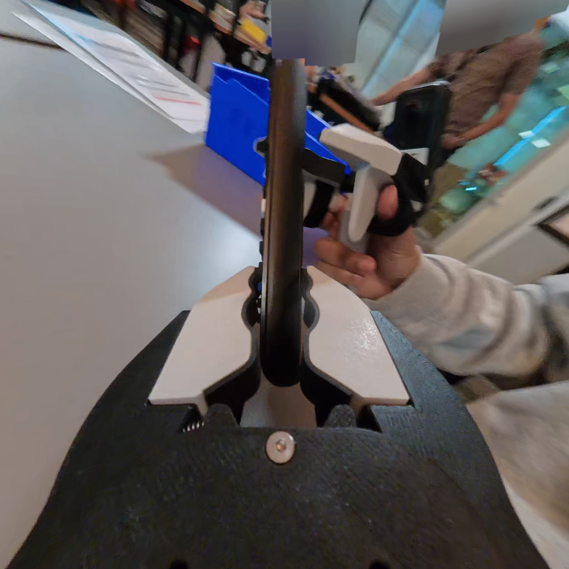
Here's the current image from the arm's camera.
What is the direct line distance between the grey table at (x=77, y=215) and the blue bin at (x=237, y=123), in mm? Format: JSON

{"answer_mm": 259}

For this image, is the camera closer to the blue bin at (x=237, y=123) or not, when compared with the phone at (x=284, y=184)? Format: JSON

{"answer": false}

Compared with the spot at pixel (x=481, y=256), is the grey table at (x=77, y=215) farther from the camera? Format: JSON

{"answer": false}

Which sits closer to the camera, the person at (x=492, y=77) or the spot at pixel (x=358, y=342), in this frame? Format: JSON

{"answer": "spot at pixel (x=358, y=342)"}

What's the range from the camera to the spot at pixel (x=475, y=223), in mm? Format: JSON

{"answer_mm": 3202}

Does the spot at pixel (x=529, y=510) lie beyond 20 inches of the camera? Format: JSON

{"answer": false}

